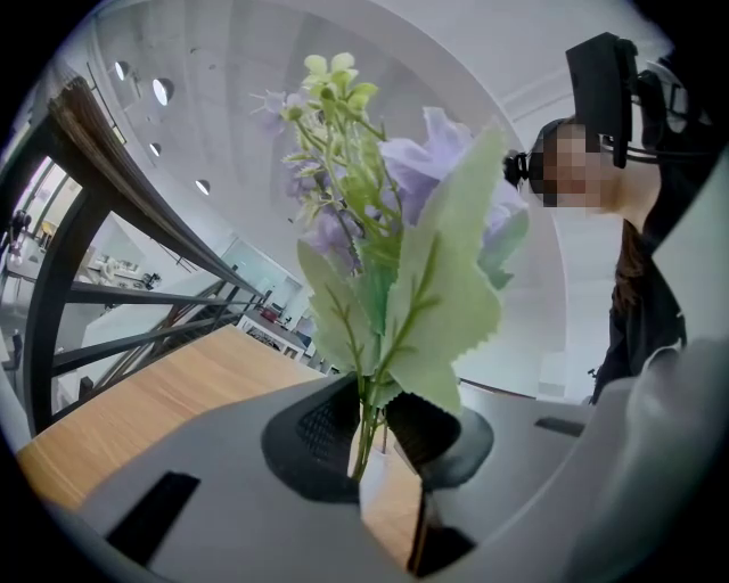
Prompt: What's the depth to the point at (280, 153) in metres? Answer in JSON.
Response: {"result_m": 2.77}

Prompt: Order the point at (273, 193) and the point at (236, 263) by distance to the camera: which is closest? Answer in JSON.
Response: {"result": "point at (273, 193)"}

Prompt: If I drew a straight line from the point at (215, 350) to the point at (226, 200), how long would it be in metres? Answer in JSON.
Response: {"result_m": 6.34}

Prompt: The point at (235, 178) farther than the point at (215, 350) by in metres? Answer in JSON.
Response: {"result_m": 3.46}

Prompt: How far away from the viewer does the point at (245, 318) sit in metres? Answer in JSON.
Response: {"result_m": 1.52}

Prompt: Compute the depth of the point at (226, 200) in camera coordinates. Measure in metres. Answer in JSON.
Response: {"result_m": 4.24}

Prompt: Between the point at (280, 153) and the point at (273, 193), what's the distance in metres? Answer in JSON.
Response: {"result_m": 1.60}

